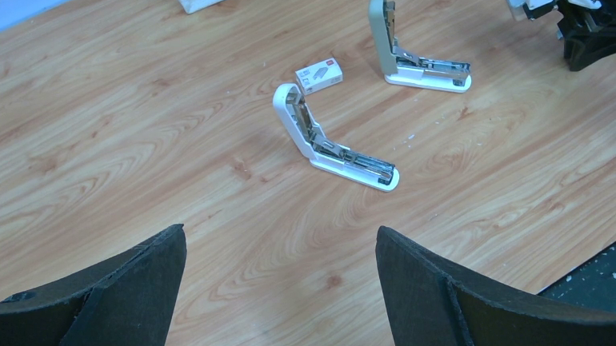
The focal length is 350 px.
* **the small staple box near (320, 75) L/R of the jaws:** Right.
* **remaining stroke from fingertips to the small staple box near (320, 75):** 31.4 cm.
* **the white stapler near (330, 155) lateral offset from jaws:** 5.3 cm right.
